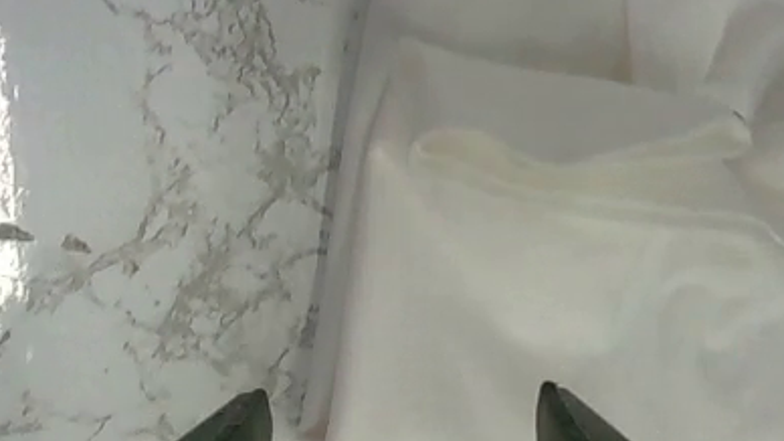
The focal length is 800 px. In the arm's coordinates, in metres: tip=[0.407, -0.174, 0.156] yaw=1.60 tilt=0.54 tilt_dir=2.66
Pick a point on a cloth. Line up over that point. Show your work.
Cloth: pixel (718, 25)
Spot straight below the gripper: (290, 205)
Error right in the picture ~ 0.160 m
Error up in the picture ~ 0.055 m
Picture right, in the arm's axes = (cos(yaw), sin(yaw)) = (cos(1.60), sin(1.60)) = (-0.029, 1.000)
Picture up, in the arm's axes = (-sin(yaw), cos(yaw)) = (-1.000, -0.029)
Move = error right * picture right + error up * picture up = 0.160 * (-0.029, 1.000) + 0.055 * (-1.000, -0.029) = (-0.060, 0.158) m
Target = tip + move = (0.407, -0.174) + (-0.060, 0.158) = (0.347, -0.016) m
Distance to move = sqrt((-0.060)**2 + 0.158**2) = 0.169 m
Already lined up (within 0.02 m)? 0.169 >= 0.02, so no
